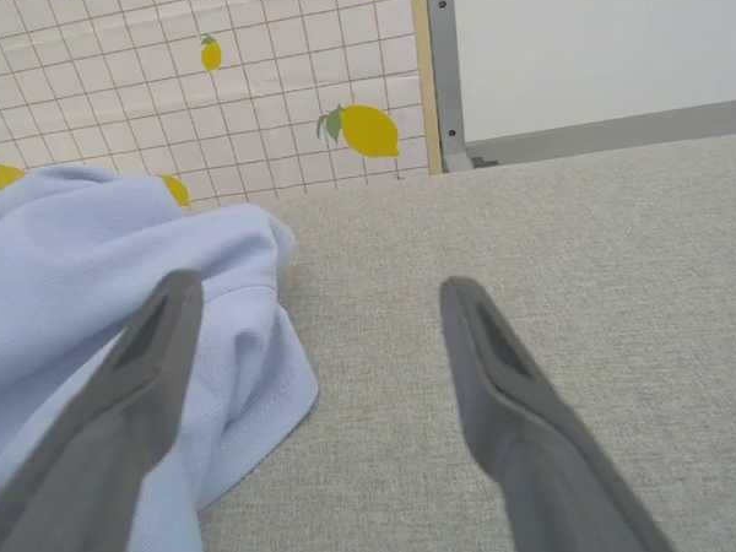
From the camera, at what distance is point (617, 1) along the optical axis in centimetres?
97.4

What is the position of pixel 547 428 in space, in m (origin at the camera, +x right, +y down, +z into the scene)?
(0.023, 0.019, 0.081)

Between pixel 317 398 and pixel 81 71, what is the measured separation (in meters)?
0.790

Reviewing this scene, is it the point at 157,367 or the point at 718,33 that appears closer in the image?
the point at 157,367

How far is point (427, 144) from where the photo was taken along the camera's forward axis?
906mm

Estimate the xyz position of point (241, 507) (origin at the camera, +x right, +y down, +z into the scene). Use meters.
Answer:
(-0.044, 0.081, 0.213)

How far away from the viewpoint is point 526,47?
3.321ft

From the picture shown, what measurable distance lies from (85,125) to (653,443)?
89.8 cm

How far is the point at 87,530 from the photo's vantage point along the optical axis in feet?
0.210

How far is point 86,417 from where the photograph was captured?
2.89 inches

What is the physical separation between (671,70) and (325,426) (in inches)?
40.85

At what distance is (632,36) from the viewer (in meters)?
1.006

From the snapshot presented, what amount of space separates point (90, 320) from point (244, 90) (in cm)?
71.5

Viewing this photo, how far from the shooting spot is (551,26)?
99.4 cm

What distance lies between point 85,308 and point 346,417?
10.6cm

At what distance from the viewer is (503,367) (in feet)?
0.299

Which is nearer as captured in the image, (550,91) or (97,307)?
(97,307)

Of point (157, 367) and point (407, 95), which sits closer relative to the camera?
point (157, 367)

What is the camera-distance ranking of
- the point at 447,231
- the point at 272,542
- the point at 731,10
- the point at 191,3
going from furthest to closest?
the point at 731,10 → the point at 191,3 → the point at 447,231 → the point at 272,542

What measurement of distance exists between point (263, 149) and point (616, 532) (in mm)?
891

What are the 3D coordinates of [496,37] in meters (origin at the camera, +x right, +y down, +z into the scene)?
(0.212, -0.395, 1.001)

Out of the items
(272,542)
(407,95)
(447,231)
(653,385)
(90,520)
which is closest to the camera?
(90,520)

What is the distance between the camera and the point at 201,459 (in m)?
0.205
